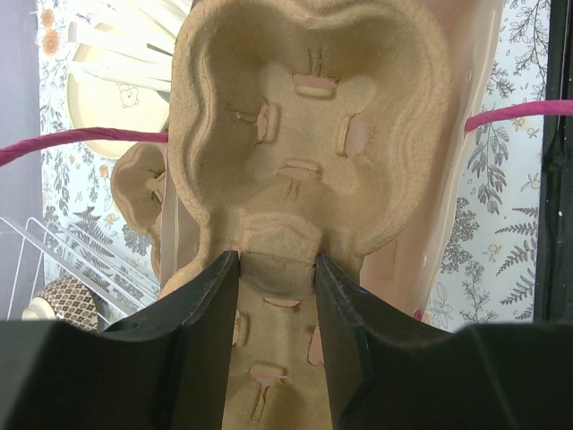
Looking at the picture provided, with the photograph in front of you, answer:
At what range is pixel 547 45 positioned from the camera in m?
0.332

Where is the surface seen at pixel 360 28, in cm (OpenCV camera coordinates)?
(3.0, -7.1, 13.0)

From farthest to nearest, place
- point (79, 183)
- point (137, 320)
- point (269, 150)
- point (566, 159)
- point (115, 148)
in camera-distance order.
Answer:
1. point (79, 183)
2. point (115, 148)
3. point (566, 159)
4. point (269, 150)
5. point (137, 320)

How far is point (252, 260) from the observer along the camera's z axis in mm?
146

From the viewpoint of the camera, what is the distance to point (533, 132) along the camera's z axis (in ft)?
1.112

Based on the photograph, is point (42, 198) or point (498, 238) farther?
point (42, 198)

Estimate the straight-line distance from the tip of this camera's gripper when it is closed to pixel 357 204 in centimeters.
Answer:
4.5

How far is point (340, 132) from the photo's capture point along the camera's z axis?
0.168m

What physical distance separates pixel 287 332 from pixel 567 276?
325 mm

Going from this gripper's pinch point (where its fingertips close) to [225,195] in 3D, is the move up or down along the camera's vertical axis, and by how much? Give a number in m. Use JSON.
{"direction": "up", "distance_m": 0.028}

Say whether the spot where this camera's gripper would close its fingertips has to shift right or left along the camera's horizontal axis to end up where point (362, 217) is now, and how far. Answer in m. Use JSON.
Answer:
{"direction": "right", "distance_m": 0.037}

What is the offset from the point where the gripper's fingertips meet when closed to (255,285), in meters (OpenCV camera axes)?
(-0.009, 0.011, 0.000)

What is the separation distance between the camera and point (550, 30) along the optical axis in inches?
13.04

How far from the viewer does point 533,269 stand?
1.129 feet

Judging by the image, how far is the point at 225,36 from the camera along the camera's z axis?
13.9cm

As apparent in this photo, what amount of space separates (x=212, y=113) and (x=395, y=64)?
0.075 metres

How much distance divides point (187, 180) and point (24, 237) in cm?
56.4

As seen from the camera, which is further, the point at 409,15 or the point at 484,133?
the point at 484,133

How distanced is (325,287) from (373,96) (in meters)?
0.093

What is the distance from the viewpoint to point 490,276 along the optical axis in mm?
358

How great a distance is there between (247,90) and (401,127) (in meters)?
0.072

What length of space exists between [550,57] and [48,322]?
0.442 meters

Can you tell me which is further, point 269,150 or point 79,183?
point 79,183

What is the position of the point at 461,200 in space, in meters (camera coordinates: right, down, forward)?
(0.190, -0.019, 0.365)

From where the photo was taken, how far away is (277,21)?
13.5 centimetres

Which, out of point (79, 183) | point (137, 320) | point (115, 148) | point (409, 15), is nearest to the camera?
point (137, 320)

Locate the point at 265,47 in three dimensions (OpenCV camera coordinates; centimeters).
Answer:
(-0.6, -7.4, 15.1)
